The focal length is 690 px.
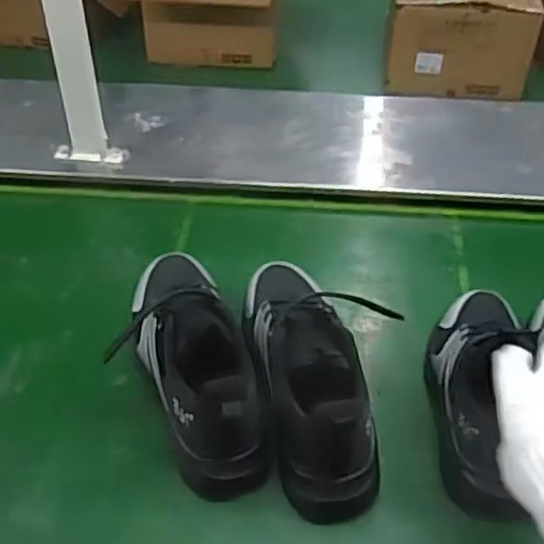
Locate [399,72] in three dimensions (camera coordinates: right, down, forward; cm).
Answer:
(45.8, -71.1, 251.7)

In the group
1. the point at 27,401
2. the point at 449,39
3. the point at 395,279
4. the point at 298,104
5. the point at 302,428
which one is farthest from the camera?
the point at 449,39

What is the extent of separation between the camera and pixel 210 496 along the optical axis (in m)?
0.575

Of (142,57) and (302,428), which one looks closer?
(302,428)

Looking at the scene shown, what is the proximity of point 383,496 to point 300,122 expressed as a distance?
579 mm

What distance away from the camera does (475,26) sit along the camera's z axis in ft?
7.822

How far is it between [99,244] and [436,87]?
2.015 m

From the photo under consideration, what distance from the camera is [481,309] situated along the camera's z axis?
68.4cm

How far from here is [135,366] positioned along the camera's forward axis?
678 millimetres

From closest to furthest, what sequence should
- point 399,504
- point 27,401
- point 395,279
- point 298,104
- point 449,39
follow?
point 399,504
point 27,401
point 395,279
point 298,104
point 449,39

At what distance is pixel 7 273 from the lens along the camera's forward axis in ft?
2.611

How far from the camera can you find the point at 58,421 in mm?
641

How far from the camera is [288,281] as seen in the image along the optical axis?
70.7 centimetres

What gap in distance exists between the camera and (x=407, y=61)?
2.490 m

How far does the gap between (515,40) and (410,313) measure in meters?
1.936

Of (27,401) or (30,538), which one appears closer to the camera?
(30,538)

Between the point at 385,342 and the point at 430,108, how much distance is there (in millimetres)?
477

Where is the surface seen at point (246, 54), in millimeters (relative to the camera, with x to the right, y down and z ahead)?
(-93, -802, 2601)

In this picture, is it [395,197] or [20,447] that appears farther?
[395,197]

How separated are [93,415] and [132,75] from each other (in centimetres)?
230.7

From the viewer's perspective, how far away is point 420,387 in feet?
2.214

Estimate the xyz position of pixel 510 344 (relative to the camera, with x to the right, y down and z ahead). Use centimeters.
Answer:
(18.2, 5.6, 52.4)

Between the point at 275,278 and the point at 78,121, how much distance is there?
369mm
